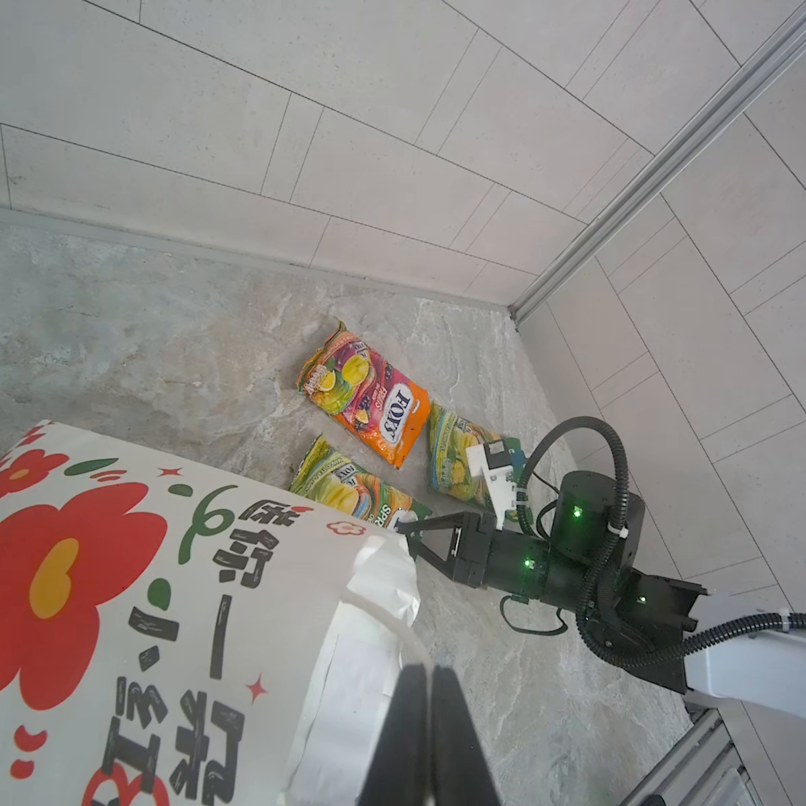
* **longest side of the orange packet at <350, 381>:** 16.6 cm
